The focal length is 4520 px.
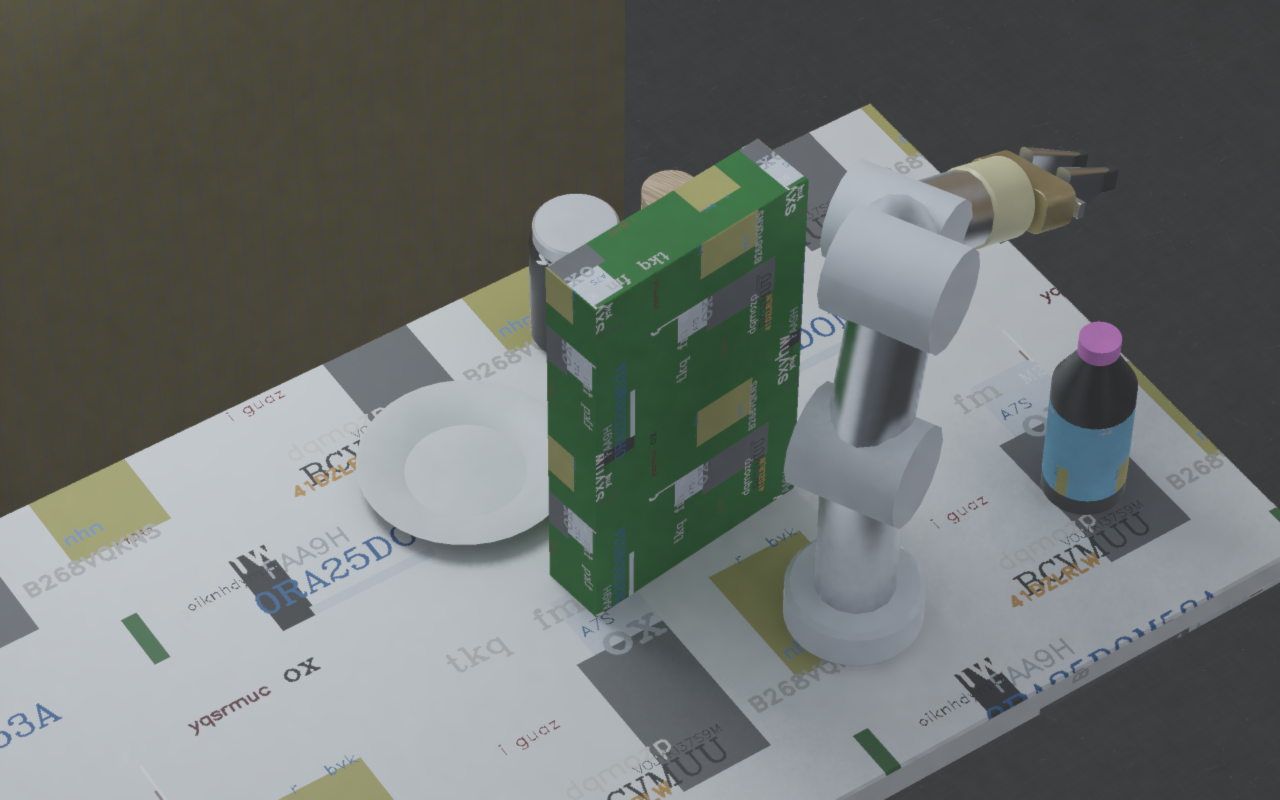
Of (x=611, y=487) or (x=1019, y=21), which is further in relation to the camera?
(x=1019, y=21)

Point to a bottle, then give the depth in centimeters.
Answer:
(1089, 424), 316.1 centimeters

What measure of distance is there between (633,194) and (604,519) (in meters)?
1.50

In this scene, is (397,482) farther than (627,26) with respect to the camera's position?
No

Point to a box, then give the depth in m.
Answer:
[673,374], 3.043 m

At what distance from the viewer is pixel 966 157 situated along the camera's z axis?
4.61 m

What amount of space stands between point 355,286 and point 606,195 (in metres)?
0.26

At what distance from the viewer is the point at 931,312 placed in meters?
2.92

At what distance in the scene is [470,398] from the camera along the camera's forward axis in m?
3.29

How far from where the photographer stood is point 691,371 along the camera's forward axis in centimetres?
305.7

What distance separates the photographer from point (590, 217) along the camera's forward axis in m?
3.27

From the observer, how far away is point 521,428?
3.27 meters

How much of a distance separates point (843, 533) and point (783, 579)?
0.14 metres

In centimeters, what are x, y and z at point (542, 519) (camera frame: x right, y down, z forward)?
(-6.9, 8.5, 320.7)

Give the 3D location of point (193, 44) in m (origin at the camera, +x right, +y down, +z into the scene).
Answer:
(-0.353, -0.281, 3.569)

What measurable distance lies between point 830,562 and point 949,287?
25.9 centimetres

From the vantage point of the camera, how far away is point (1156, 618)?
10.397ft

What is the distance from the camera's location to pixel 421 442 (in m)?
3.27

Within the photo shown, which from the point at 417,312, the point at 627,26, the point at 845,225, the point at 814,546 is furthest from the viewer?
the point at 627,26
